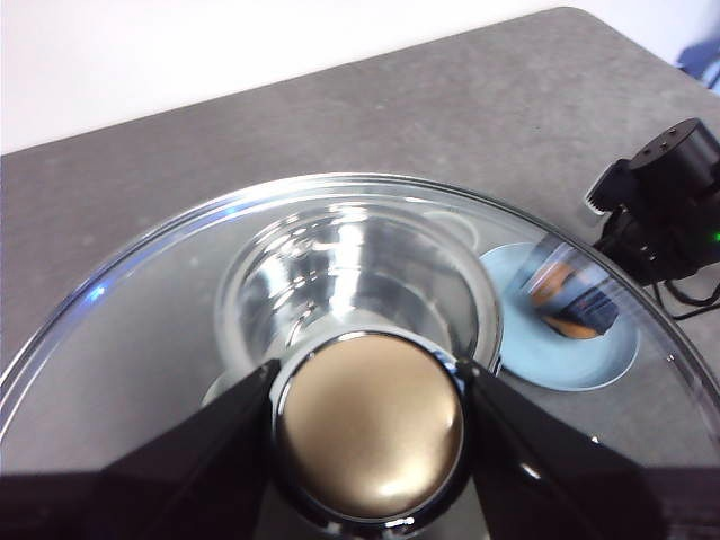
Where along the depth axis is the plate at pixel 569,361, counting from the camera?
A. 55.3 centimeters
B. 223.1 centimeters
C. 88.0 centimeters
D. 140.2 centimeters
-> A.
Would the point at 200,64 be more than 60 centimeters from the camera in this shot?
A. No
B. Yes
-> B.
As seen in the photo, which lies farther from the camera: the point at 81,59 or the point at 225,444?
A. the point at 81,59
B. the point at 225,444
-> A.
